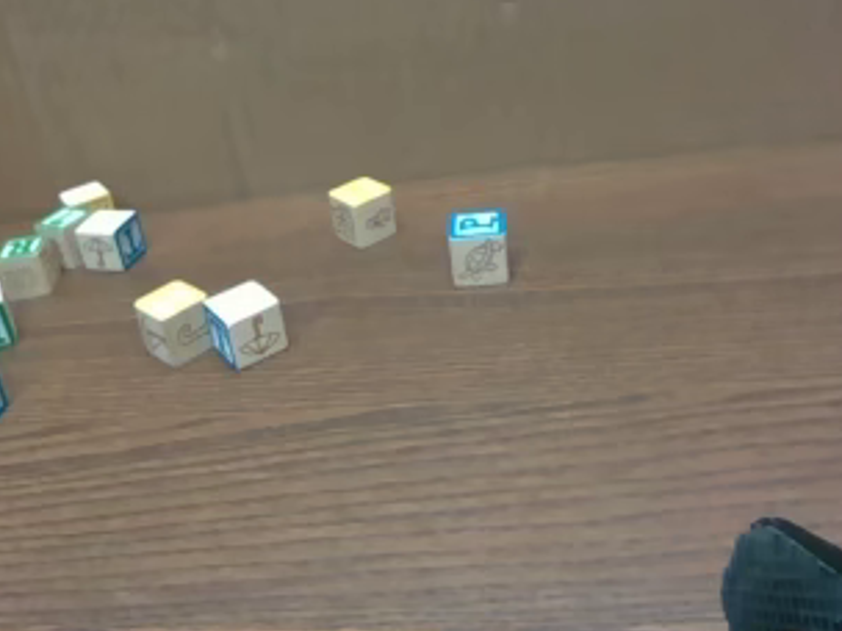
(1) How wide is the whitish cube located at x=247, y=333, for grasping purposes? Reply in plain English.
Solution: Best guess: 1.5 in.
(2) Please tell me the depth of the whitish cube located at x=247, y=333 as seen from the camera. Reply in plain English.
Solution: Depth: 17.8 in.
